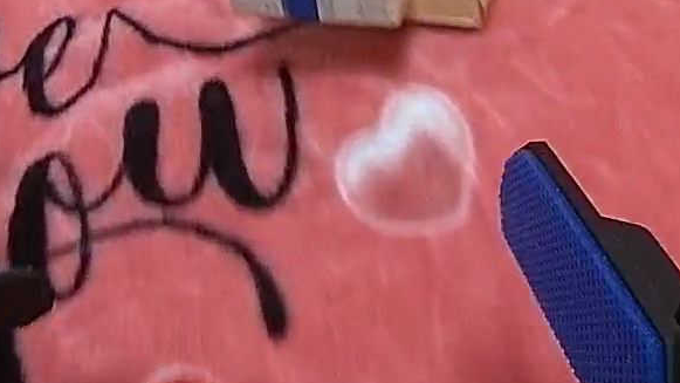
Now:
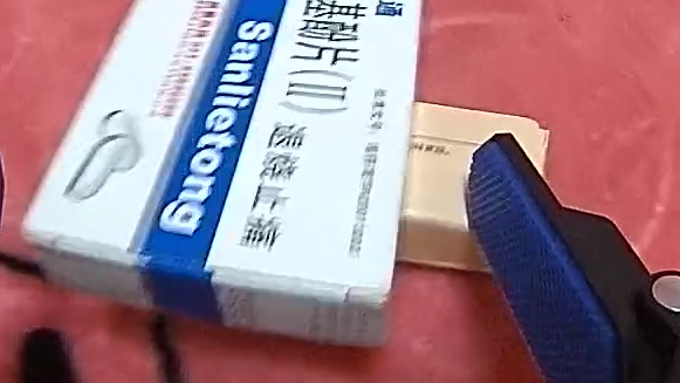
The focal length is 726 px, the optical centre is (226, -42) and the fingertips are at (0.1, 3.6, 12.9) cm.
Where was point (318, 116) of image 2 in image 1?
out of view
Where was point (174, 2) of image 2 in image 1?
out of view
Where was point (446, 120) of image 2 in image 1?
out of view
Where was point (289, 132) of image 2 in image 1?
out of view
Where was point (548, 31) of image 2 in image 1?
out of view
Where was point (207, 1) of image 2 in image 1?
out of view
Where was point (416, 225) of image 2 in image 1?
out of view
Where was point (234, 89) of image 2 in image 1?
out of view
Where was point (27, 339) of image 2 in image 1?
[203, 84]
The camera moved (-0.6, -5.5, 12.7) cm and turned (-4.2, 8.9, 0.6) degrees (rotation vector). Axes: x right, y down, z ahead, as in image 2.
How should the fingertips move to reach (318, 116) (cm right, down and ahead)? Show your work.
Same point in image 1: out of view, so can't triangulate
Depth by eye ≈ 11.4 cm
Right of the camera = (x - centre x) · depth / focal length = (318 - 226) · 11.4 / 726 = 1.4 cm
Down from the camera = (y - centre y) · depth / focal length = (116 - (-42)) · 11.4 / 726 = 2.5 cm
Offset = (right, down, depth) - fingertips = (1.4, 2.5, 11.4) - (0.1, 3.6, 12.9) = (1.3, -1.1, -1.5) cm
Would closing now pinch that exact spot? maybe
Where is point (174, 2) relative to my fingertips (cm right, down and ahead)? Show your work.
Same point in image 1: out of view, so can't triangulate
Depth by eye ≈ 14.3 cm
Right of the camera = (x - centre x) · depth / focal length = (174 - 226) · 14.3 / 726 = -1.0 cm
Down from the camera = (y - centre y) · depth / focal length = (2 - (-42)) · 14.3 / 726 = 0.9 cm
Offset = (right, down, depth) - fingertips = (-1.0, 0.9, 14.3) - (0.1, 3.6, 12.9) = (-1.1, -2.7, 1.4) cm
Would closing now pinch that exact spot? no
